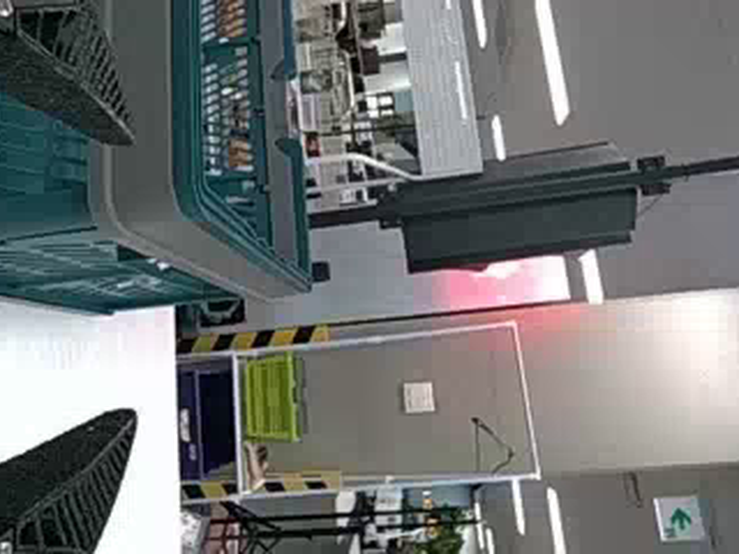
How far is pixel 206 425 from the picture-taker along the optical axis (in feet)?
6.126

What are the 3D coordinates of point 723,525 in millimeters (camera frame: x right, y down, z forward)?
(1799, 1265, 2661)

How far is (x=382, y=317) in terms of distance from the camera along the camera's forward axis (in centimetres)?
228.8

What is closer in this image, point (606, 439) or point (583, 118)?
point (606, 439)

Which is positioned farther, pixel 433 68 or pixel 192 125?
pixel 433 68

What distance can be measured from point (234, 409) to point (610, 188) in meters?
1.586

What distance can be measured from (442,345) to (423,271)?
0.669 metres

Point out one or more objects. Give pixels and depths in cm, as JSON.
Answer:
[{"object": "green panel", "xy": [680, 520], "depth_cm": 286.1}]

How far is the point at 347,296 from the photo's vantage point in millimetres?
2310

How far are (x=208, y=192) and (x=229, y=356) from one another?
1810 millimetres

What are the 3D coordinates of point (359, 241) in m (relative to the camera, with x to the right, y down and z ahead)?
(-0.053, -0.167, 2.348)

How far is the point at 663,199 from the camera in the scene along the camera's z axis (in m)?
2.973

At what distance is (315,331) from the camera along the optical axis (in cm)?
227.1

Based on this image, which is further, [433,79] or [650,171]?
[433,79]

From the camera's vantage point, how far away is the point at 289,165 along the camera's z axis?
1.844ft

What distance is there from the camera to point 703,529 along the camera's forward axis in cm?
283.8

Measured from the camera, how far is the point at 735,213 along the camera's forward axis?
2410 millimetres

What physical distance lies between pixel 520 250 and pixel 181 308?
5.093 feet
